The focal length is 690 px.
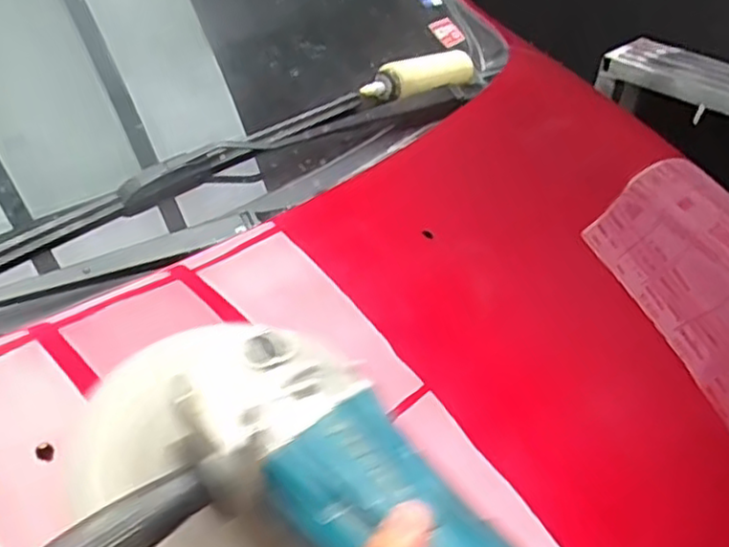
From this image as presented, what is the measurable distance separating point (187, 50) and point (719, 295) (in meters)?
1.491

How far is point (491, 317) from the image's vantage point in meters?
1.824

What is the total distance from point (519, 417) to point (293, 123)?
1317mm

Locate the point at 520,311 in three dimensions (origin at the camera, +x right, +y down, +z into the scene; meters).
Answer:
(0.397, 0.096, 1.759)

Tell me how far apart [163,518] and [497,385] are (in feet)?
5.309

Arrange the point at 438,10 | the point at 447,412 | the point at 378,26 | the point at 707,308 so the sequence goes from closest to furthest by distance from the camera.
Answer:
the point at 378,26, the point at 438,10, the point at 707,308, the point at 447,412

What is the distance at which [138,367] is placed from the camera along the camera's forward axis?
51.7cm

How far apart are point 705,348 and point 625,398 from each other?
0.858 feet

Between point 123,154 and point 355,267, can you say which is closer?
point 123,154

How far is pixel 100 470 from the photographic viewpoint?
447mm

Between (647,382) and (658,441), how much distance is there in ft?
0.530

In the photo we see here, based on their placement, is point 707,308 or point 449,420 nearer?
point 707,308

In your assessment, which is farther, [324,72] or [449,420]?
[449,420]

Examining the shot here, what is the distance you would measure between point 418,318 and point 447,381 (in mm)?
191

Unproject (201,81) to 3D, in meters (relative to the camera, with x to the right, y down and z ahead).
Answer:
(-0.465, -0.547, 1.977)

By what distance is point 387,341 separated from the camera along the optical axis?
6.970ft

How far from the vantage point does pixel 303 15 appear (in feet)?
3.143

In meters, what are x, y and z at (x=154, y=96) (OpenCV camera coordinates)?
(-0.609, -0.514, 2.008)

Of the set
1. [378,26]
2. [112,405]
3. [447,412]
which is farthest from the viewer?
[447,412]

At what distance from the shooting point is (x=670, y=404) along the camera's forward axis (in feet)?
5.124

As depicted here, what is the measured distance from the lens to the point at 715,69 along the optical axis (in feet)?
6.587

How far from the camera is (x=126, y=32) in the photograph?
1975 mm

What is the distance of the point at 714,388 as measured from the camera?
147.7 centimetres
